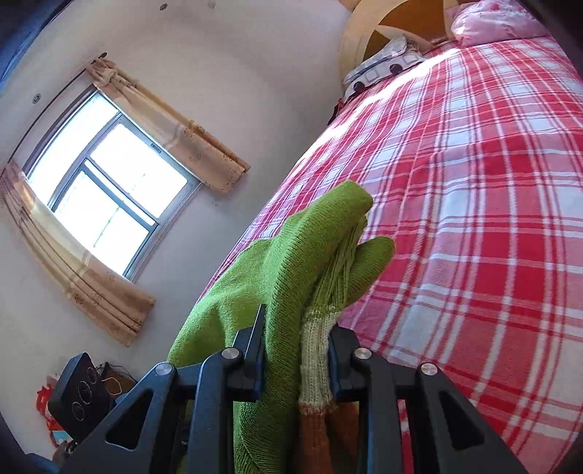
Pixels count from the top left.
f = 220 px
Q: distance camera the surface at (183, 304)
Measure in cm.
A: 141.3 centimetres
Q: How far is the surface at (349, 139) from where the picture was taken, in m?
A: 0.645 metres
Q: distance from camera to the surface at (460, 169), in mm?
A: 222 millimetres
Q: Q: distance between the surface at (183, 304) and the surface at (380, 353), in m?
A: 1.529 metres
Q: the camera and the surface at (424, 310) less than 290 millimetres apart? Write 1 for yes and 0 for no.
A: 1
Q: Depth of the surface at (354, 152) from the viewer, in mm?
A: 532 millimetres
